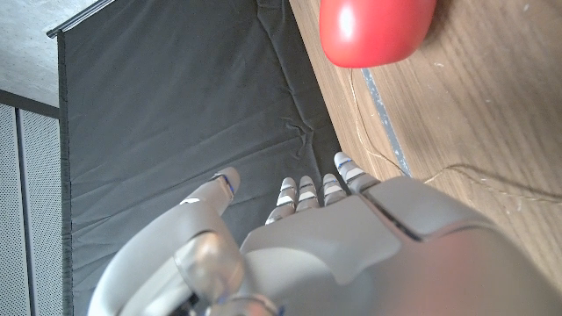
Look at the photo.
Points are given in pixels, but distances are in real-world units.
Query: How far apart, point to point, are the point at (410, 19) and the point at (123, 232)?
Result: Roughly 719 mm in a straight line.
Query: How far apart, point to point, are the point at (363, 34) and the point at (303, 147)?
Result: Roughly 387 mm in a straight line.
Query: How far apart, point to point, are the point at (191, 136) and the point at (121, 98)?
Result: Roughly 312 mm in a straight line.
